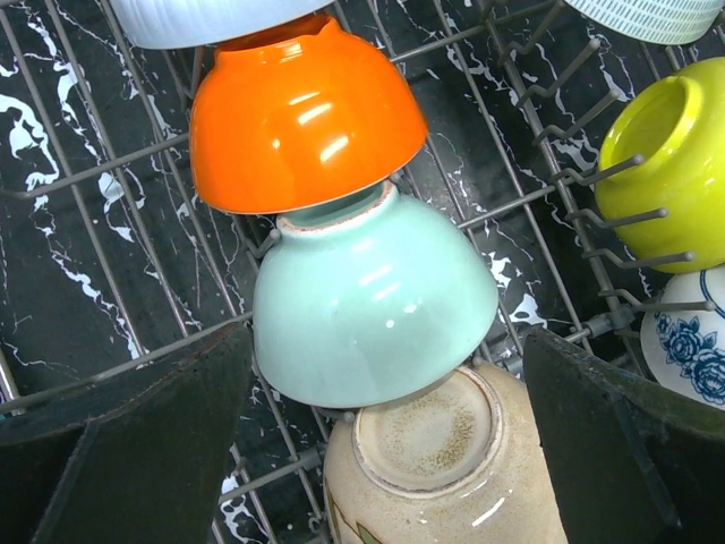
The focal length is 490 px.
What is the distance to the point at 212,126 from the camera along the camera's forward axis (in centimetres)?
19.8

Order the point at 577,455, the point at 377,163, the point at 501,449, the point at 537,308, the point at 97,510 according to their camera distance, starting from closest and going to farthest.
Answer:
the point at 97,510
the point at 577,455
the point at 501,449
the point at 377,163
the point at 537,308

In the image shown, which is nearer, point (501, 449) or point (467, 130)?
point (501, 449)

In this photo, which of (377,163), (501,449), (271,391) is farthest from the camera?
(271,391)

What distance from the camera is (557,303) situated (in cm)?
32.6

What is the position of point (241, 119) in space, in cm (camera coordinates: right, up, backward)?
(-4.7, 6.0, -19.5)

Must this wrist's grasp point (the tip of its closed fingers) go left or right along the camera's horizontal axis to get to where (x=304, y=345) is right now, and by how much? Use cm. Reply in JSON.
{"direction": "left", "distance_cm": 3.0}

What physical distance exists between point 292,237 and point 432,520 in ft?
0.38

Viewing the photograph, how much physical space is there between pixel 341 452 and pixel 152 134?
239 mm

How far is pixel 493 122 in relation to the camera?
333mm

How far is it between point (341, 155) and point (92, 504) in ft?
0.50

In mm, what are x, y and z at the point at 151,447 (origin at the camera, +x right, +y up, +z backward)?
(-38, -32, -90)

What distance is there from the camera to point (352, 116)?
203 millimetres

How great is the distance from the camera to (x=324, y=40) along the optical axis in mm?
210

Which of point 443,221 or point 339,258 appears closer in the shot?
point 339,258

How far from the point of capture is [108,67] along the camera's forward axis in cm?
32.1

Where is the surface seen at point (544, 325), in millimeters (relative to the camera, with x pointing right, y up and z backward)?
(123, -36, -324)

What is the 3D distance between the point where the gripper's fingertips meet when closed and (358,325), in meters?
0.04

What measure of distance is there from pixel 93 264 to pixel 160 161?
0.249 feet

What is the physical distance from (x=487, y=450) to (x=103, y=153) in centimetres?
28.8

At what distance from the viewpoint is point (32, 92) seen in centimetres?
29.3

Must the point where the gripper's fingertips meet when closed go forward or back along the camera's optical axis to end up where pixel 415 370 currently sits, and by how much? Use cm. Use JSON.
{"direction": "forward", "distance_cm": 4.2}

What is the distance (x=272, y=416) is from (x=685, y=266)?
246mm

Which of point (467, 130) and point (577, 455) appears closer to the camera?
point (577, 455)

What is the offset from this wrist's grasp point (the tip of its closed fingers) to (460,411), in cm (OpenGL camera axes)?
(3.1, -3.5, -3.8)

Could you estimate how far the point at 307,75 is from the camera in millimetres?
200

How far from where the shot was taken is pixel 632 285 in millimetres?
324
